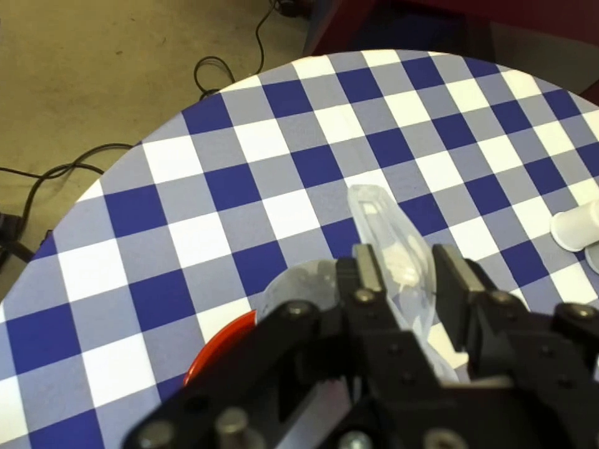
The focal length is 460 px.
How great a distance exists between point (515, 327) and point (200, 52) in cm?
146.7

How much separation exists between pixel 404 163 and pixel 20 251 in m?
0.938

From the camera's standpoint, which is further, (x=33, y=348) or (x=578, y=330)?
(x=33, y=348)

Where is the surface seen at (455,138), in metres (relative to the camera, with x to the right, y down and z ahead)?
(0.171, -0.095, 0.496)

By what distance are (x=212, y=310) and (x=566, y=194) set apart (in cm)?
40.6

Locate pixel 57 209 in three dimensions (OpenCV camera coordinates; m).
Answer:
(-0.595, -0.036, 1.153)

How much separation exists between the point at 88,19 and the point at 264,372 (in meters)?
1.558

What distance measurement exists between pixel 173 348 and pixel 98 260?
9.5cm

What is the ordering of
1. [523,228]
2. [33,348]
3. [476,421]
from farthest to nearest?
[523,228] → [33,348] → [476,421]

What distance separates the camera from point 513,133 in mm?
517

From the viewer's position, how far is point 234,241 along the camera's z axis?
1.329 feet

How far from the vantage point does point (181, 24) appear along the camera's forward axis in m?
1.443

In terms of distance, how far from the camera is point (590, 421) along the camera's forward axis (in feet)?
0.250

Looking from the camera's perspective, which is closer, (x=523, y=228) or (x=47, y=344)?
(x=47, y=344)

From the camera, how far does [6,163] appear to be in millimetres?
1176

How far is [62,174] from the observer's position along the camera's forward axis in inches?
46.98

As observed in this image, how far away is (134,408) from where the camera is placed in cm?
34.6

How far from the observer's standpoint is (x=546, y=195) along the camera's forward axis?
49.8cm

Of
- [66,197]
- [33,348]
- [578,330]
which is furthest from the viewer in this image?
[66,197]

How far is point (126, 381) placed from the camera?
1.152 ft

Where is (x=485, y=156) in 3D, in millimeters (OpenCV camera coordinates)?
(205, -75, 497)

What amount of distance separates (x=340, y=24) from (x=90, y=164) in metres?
0.759
